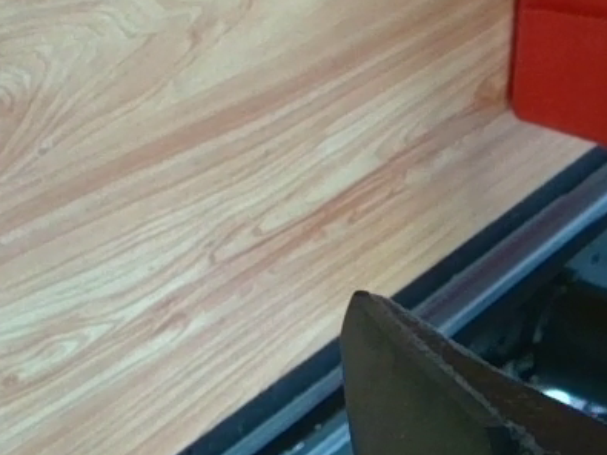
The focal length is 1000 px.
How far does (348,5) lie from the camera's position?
39.1 centimetres

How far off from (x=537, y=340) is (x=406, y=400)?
1.529ft

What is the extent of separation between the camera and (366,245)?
450 millimetres

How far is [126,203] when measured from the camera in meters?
0.329

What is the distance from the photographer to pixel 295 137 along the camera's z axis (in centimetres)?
38.9

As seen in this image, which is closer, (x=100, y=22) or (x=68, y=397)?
(x=100, y=22)

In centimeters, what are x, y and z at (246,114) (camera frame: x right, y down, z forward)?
(-2.2, -4.1, 36.3)

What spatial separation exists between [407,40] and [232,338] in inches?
5.71

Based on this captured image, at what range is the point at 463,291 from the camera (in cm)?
52.3

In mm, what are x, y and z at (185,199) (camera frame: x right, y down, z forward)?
(-42, -10, 350)

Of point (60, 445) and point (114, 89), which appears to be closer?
point (114, 89)

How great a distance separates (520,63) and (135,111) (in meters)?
0.235

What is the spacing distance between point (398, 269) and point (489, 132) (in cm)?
8.4

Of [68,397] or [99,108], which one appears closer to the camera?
[99,108]

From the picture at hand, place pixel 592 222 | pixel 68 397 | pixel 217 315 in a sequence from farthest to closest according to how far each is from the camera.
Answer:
pixel 592 222, pixel 217 315, pixel 68 397

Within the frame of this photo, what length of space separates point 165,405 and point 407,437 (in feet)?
0.868

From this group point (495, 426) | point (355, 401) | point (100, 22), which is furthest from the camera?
point (100, 22)

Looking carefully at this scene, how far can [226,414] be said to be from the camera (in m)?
0.407

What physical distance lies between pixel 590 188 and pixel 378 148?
211 mm

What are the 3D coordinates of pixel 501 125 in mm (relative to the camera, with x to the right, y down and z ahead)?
(94, -50, 513)

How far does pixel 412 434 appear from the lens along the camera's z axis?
0.398 ft

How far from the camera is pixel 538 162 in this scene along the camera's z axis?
554 millimetres

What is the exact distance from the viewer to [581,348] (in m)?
0.561
